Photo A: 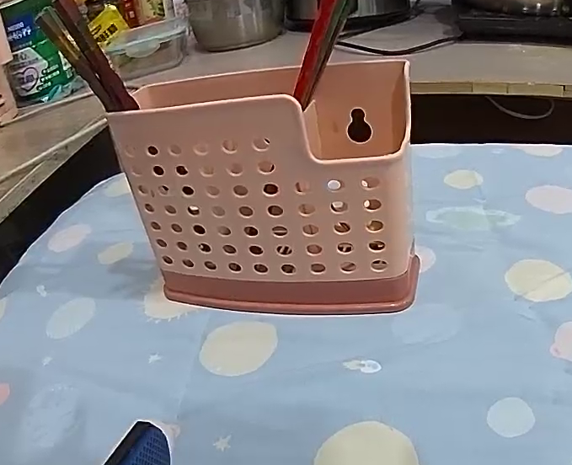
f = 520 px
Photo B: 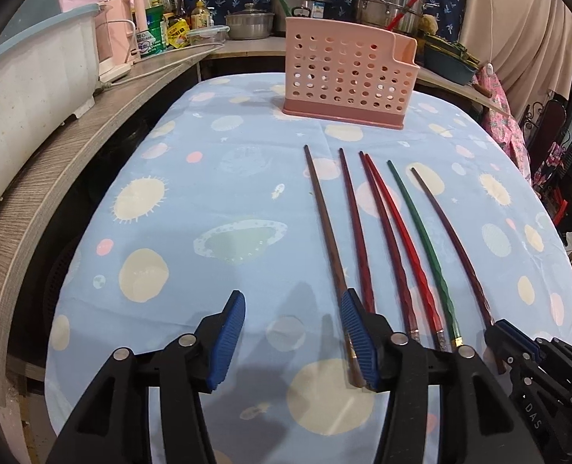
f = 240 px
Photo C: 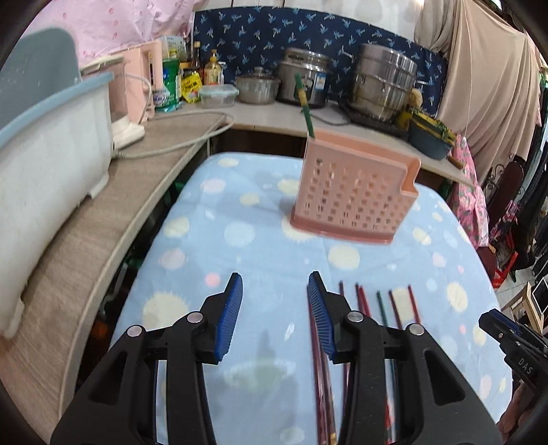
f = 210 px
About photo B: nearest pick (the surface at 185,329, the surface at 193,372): the surface at 193,372
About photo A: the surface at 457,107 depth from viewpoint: 68.7 centimeters
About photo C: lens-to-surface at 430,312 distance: 23.2 centimeters
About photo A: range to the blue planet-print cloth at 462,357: 27.7 centimeters
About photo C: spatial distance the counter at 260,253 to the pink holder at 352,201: 14.8 centimeters
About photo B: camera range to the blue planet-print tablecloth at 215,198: 20.9 centimeters
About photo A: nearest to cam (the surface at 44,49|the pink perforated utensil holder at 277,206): the pink perforated utensil holder at 277,206
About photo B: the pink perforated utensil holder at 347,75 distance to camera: 25.0 centimeters
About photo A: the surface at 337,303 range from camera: 33.2 centimeters
